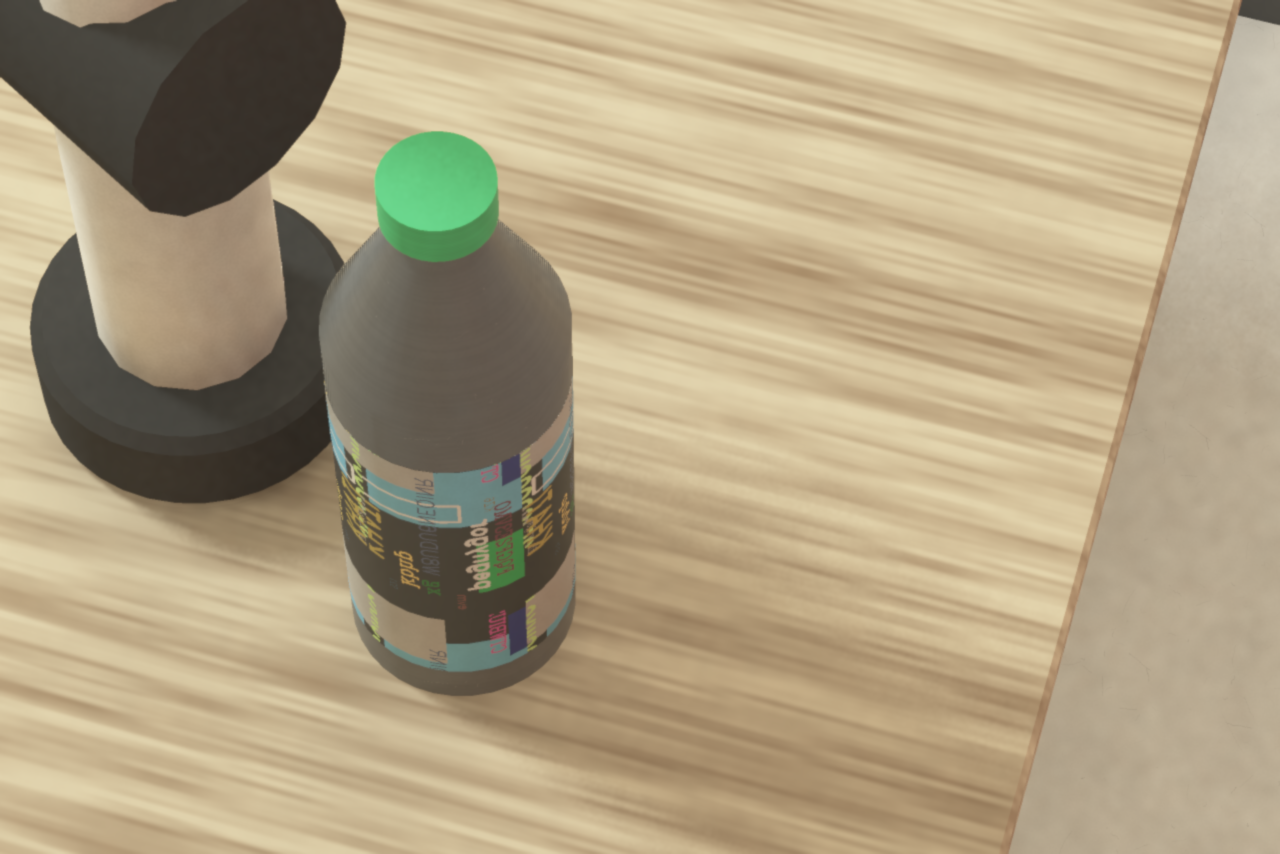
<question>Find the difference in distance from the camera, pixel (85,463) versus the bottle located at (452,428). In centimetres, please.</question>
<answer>15.5 cm</answer>
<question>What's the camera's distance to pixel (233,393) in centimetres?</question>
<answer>104.5 cm</answer>
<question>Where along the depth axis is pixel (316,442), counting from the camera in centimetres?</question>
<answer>106.4 cm</answer>
